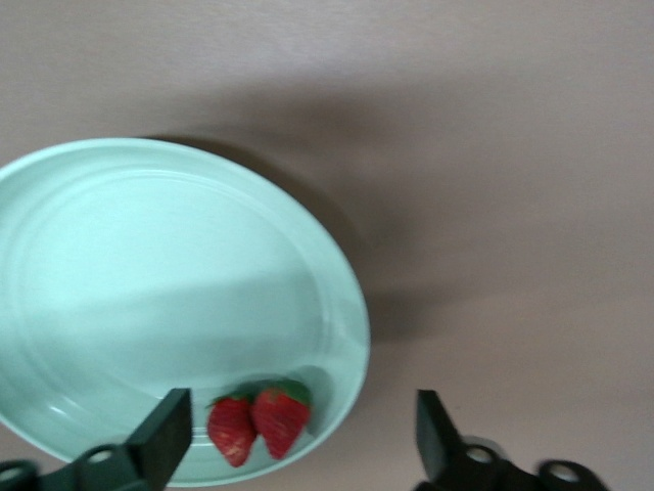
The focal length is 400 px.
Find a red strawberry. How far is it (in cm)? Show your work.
Location: (282, 408)
Edges: (263, 437), (301, 383)
Apparent span = sqrt((301 - 263)**2 + (437 - 383)**2) = 66 px
Physical span ~ 3.3 cm
Distance = focal length * physical span / apparent span = 400 * 3.3 / 66 = 20.0 cm
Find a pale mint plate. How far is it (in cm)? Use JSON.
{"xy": [161, 268], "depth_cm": 19.5}
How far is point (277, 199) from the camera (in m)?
0.166
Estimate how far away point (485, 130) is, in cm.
18.0
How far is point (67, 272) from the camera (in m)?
0.193
